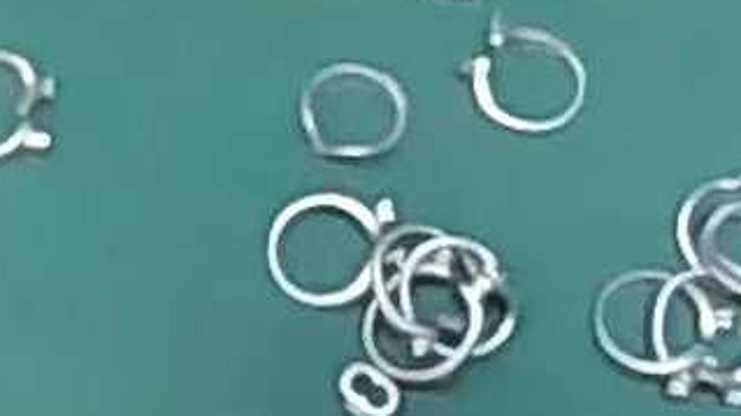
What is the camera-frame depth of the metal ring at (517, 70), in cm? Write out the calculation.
Edge pixels: (462, 76), (588, 76)
True span parallel to the image plane ≈ 2.4 cm
Span in the image = 588 - 462 = 126 px
Focal length ≈ 1820 px
Distance = focal length · true span / span in the image = 1820 · 2.4 / 126 = 34.7 cm
